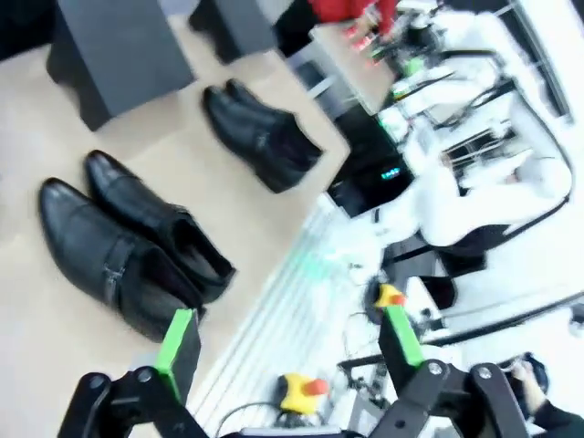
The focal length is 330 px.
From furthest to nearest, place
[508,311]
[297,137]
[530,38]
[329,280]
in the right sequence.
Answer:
[530,38] → [508,311] → [329,280] → [297,137]

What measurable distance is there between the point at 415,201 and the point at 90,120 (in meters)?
0.76

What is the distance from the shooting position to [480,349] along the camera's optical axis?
2.49m

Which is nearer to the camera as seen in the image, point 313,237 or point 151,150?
point 151,150

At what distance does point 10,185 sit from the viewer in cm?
31.5

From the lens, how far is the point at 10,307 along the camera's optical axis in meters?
0.27

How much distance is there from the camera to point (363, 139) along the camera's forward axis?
6.479 feet

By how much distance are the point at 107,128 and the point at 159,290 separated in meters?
0.28

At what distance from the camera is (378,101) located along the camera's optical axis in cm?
196.2

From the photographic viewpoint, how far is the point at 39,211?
32.6 cm

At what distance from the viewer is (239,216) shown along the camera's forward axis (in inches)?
23.59

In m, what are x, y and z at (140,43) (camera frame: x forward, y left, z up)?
(0.450, 0.248, 0.298)

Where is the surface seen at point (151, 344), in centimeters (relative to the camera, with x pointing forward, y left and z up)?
(39.5, 18.6, -16.0)

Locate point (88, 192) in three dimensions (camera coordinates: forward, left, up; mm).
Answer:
(402, 285, 45)

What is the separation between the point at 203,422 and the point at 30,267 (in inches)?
16.23

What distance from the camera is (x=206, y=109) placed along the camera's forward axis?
63.3 cm

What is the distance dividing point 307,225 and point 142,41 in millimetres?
673

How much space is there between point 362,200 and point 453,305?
138.4 cm

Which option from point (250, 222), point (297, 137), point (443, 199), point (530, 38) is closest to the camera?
point (250, 222)

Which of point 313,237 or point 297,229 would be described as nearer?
point 297,229

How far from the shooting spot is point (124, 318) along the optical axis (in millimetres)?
347

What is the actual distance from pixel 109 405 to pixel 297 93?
3.175ft

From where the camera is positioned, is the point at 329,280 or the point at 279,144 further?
the point at 329,280
